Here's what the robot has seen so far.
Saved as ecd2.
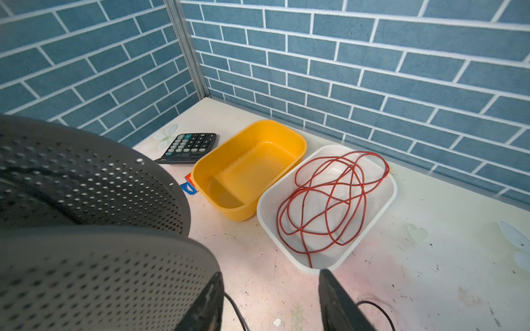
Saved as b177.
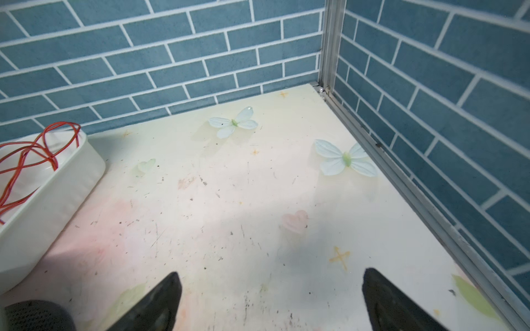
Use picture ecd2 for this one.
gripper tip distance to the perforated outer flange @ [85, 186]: 11cm
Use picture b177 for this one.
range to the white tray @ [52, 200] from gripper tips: 34cm
